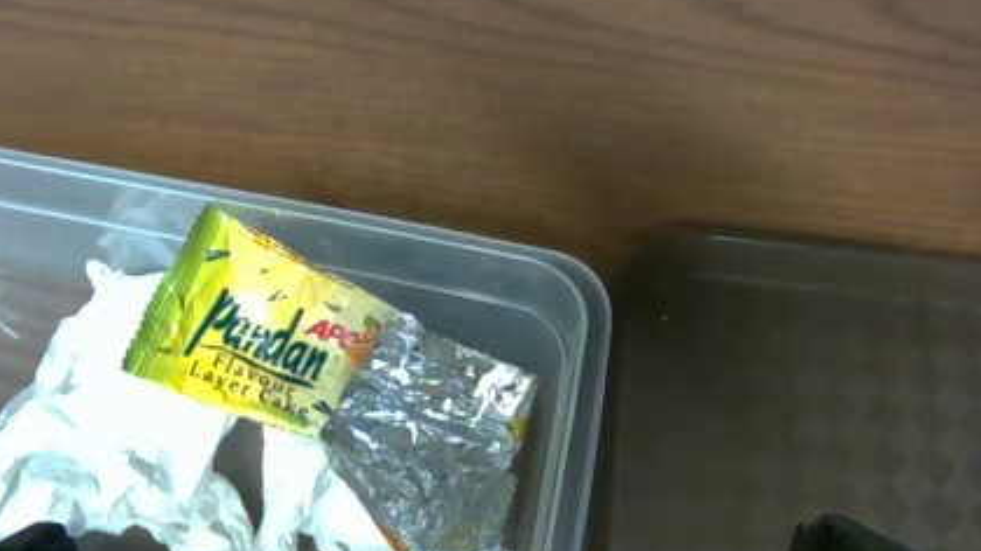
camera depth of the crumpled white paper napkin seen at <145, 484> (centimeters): 25.2
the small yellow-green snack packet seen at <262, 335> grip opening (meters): 0.065
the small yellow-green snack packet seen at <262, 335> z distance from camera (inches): 9.5
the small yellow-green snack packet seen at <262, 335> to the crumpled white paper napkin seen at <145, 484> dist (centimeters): 6.6
